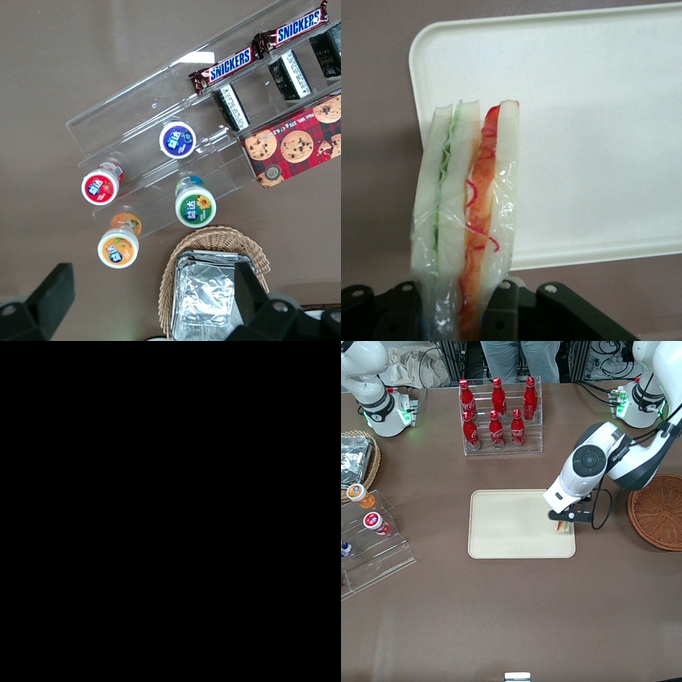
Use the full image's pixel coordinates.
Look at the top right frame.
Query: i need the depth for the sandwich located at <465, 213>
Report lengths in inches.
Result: 4.6in
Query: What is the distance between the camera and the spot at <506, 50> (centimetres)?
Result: 26.4cm
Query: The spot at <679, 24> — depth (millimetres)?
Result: 273mm
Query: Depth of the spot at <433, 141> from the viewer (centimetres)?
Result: 14.7cm
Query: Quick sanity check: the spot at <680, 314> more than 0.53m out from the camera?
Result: no
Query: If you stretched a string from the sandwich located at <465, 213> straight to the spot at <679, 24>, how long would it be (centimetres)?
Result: 28.5cm
